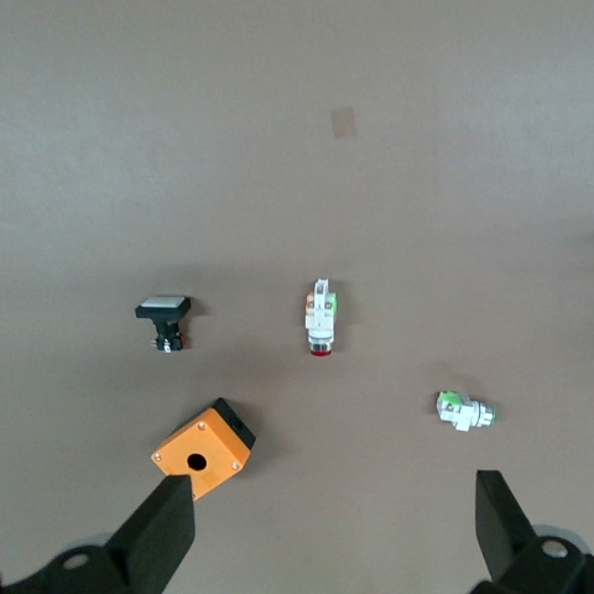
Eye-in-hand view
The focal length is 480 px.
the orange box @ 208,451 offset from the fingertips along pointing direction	35 cm
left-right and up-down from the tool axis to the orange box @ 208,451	left by 16 cm and down by 13 cm
